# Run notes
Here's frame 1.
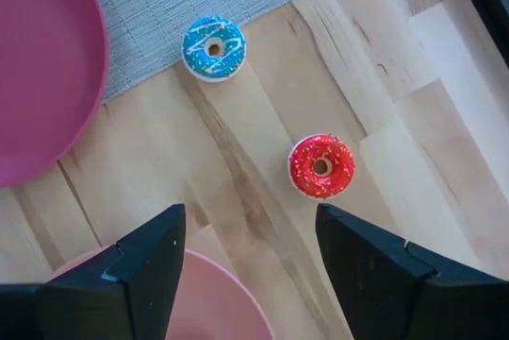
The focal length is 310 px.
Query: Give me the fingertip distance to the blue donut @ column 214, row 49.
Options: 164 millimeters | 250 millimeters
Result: 164 millimeters
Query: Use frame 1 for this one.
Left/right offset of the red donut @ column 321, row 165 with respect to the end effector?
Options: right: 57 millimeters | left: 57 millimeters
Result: right: 57 millimeters
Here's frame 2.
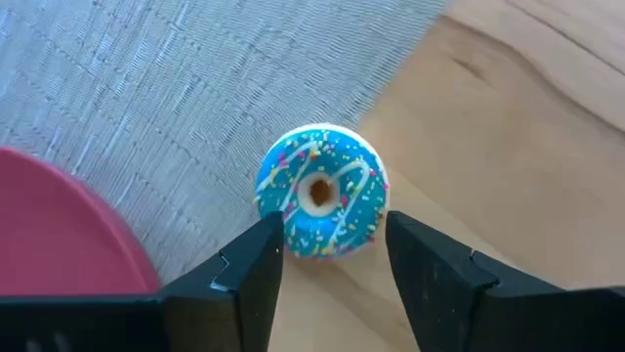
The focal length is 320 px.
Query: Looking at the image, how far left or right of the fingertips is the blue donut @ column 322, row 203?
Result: left: 7 millimeters
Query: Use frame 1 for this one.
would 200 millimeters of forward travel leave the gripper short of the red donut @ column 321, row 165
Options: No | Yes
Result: No
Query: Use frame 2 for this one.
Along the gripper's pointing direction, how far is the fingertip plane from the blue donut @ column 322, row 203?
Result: 8 millimeters
